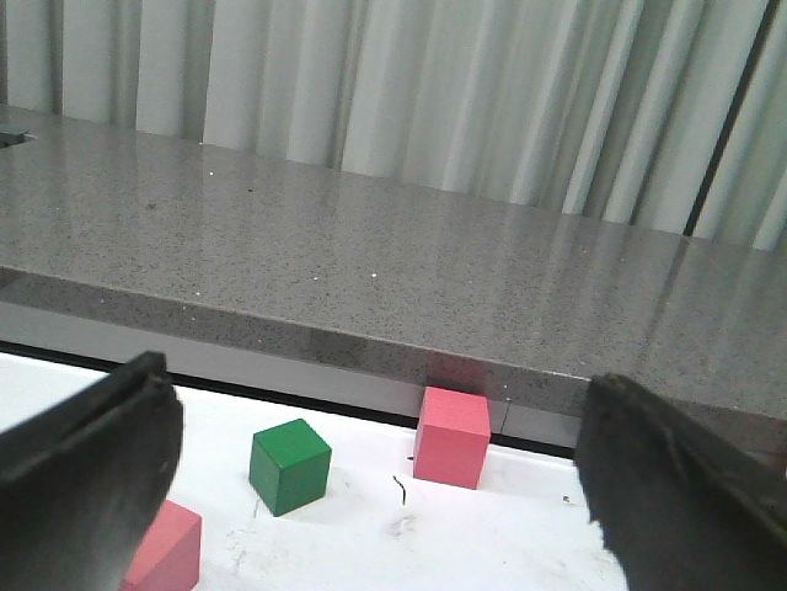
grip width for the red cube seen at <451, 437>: 6.2 centimetres
